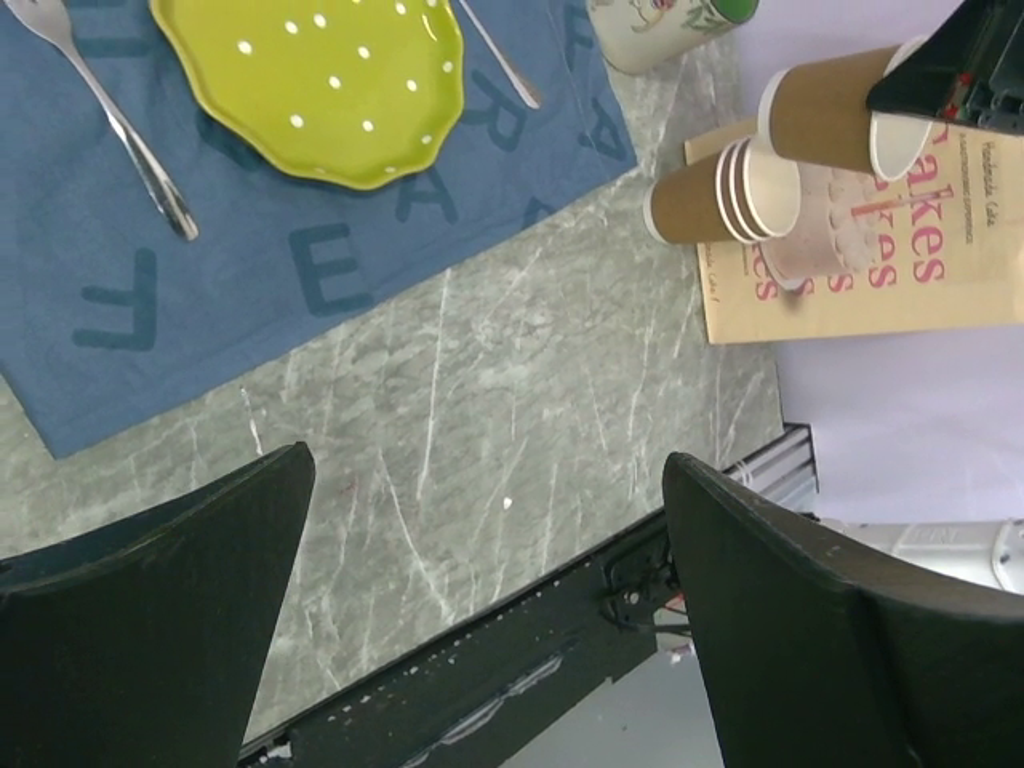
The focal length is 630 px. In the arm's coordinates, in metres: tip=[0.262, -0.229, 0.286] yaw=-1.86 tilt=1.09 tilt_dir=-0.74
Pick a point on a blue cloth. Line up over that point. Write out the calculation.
Blue cloth: at (130, 319)
Spot straight below the gripper: (199, 432)
Gap right in the image ≈ -0.038 m
Gap up in the image ≈ 0.060 m
Image right, in the arm's axes = (cos(yaw), sin(yaw)) = (cos(-1.86), sin(-1.86)) = (-0.285, -0.958)
Image up, in the arm's axes = (-sin(yaw), cos(yaw)) = (0.958, -0.285)
Move = gap right × image right + gap up × image up = -0.038 × (-0.285, -0.958) + 0.060 × (0.958, -0.285) = (0.068, 0.019) m
Target = tip + move = (0.262, -0.229) + (0.068, 0.019) = (0.330, -0.210) m
Length of the move = √(0.068² + 0.019²) = 0.071 m
Lined up before the move (within 0.02 m)? 0.071 ≥ 0.02, so no
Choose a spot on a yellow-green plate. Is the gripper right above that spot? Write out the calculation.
Yellow-green plate: at (343, 88)
Spot straight below the gripper: (199, 432)
Gap right in the image ≈ 0.074 m
Gap up in the image ≈ 0.219 m
Image right, in the arm's axes = (cos(yaw), sin(yaw)) = (cos(-1.86), sin(-1.86)) = (-0.285, -0.958)
Image up, in the arm's axes = (-sin(yaw), cos(yaw)) = (0.958, -0.285)
Move = gap right × image right + gap up × image up = 0.074 × (-0.285, -0.958) + 0.219 × (0.958, -0.285) = (0.189, -0.133) m
Target = tip + move = (0.262, -0.229) + (0.189, -0.133) = (0.451, -0.362) m
Length of the move = √(0.189² + (-0.133)²) = 0.231 m
Lined up (within 0.02 m)? 0.231 ≥ 0.02, so no
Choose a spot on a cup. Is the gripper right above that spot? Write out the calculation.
Cup: at (816, 119)
Spot straight below the gripper: (199, 432)
Gap right in the image ≈ 0.339 m
Gap up in the image ≈ 0.218 m
Image right, in the arm's axes = (cos(yaw), sin(yaw)) = (cos(-1.86), sin(-1.86)) = (-0.285, -0.958)
Image up, in the arm's axes = (-sin(yaw), cos(yaw)) = (0.958, -0.285)
Move = gap right × image right + gap up × image up = 0.339 × (-0.285, -0.958) + 0.218 × (0.958, -0.285) = (0.112, -0.387) m
Target = tip + move = (0.262, -0.229) + (0.112, -0.387) = (0.374, -0.616) m
Length of the move = √(0.112² + (-0.387)²) = 0.403 m
Lined up (within 0.02 m)? 0.403 ≥ 0.02, so no
